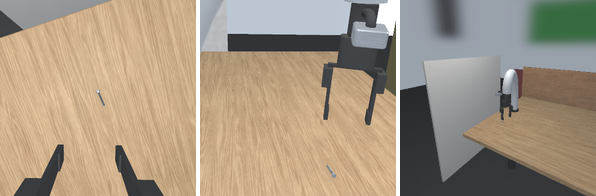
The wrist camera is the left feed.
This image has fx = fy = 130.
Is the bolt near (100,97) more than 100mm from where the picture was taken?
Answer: yes
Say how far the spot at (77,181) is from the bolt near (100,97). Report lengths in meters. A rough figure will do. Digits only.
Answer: 0.18
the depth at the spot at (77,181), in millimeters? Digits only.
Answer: 256
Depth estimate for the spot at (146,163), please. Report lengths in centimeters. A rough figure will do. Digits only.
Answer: 26
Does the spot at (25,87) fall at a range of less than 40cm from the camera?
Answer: yes
